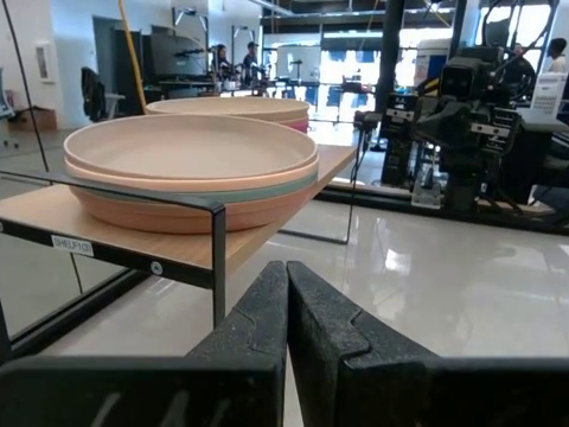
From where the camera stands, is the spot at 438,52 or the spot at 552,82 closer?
The spot at 438,52.

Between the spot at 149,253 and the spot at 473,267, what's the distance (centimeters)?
48 cm.

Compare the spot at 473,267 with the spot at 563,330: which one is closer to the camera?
The spot at 563,330.

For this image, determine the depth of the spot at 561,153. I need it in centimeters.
94 cm.

